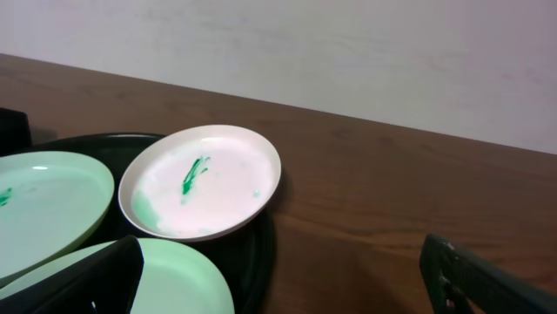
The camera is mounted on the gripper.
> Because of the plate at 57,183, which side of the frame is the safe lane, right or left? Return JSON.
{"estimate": "right"}
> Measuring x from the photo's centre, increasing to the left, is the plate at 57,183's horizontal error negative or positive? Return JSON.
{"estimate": "positive"}
